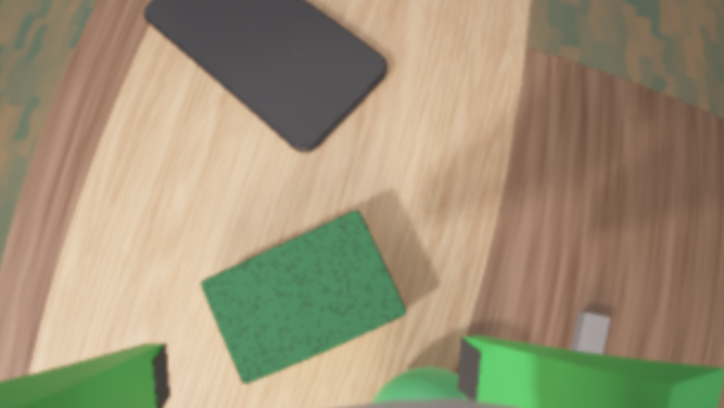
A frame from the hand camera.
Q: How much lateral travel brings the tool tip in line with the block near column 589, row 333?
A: 6.1 inches to the right
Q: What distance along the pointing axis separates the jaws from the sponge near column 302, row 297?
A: 3.4 inches
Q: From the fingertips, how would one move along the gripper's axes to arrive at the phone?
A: 0.8 inches to the left; 5.7 inches up; 5.3 inches forward
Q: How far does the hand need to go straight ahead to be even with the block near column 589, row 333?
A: 2.9 inches
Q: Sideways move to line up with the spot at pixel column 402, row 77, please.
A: 2.4 inches to the right
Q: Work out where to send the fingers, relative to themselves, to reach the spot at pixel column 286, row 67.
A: 0.3 inches to the left; 5.1 inches up; 5.1 inches forward
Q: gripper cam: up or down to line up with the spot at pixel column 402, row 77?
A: Up
